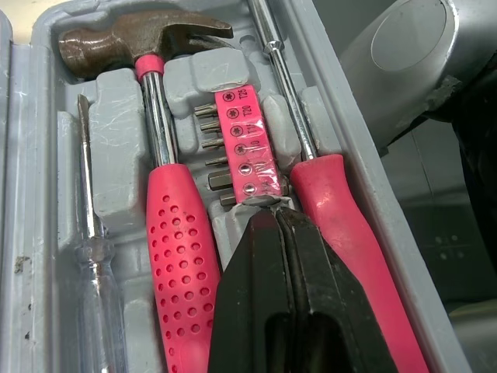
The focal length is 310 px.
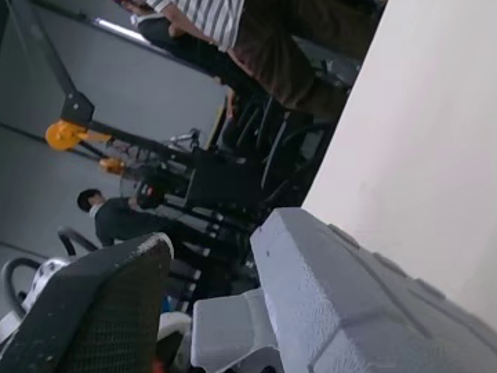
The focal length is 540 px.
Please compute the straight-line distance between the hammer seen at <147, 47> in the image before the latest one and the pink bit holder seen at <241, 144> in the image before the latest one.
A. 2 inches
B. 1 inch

A.

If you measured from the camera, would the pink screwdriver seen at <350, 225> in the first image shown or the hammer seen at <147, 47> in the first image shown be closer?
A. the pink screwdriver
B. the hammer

A.

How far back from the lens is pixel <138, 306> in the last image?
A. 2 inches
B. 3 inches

B.

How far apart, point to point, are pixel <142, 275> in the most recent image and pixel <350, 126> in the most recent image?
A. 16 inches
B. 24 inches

B.

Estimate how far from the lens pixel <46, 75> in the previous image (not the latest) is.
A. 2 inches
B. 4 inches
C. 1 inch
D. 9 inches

B.

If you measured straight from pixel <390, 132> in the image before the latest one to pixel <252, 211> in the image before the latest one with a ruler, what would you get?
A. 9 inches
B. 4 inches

A.

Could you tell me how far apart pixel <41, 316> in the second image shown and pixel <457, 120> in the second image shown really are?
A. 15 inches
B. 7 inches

A.

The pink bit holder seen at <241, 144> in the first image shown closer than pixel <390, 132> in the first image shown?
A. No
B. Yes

B.

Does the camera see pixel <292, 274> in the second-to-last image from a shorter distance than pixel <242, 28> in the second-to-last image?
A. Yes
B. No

A.

